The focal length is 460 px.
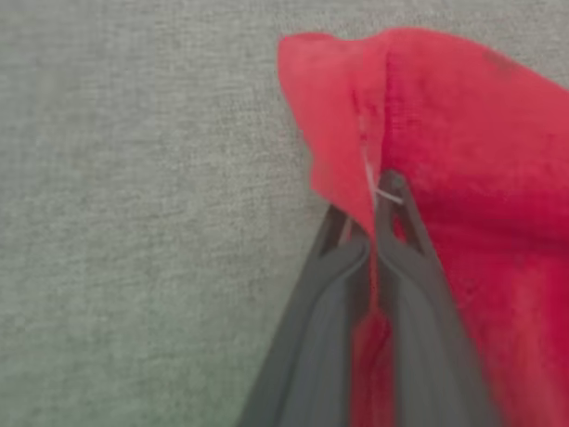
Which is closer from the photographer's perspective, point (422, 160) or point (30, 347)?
point (422, 160)

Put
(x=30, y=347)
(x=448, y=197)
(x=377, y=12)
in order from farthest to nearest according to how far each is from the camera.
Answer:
(x=377, y=12)
(x=30, y=347)
(x=448, y=197)

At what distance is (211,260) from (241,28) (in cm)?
7.8

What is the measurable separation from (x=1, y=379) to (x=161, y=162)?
5.9 cm

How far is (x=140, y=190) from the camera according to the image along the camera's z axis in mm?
131

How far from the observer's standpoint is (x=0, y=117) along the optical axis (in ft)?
0.474

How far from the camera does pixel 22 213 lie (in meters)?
0.132

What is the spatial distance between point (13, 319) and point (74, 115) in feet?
0.183

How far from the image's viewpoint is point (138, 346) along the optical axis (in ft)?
0.382

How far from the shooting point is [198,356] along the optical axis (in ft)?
0.374

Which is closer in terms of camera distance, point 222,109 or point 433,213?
point 433,213

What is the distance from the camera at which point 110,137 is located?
13.8 centimetres

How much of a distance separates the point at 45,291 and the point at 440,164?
0.097 meters

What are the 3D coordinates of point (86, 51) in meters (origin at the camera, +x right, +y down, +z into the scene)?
(-0.061, -0.051, 0.152)

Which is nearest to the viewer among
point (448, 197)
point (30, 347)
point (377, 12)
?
point (448, 197)

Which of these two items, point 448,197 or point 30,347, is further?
point 30,347

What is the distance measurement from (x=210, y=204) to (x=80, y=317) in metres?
0.038

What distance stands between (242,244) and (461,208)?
0.182 feet

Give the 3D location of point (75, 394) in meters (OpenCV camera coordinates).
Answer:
(-0.044, 0.039, 0.114)

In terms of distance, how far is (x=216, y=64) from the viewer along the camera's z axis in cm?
14.5

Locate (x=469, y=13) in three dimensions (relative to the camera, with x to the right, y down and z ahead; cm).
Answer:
(6.3, -7.0, 14.4)

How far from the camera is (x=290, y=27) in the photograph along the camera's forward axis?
0.490 feet

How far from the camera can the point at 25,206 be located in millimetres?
132
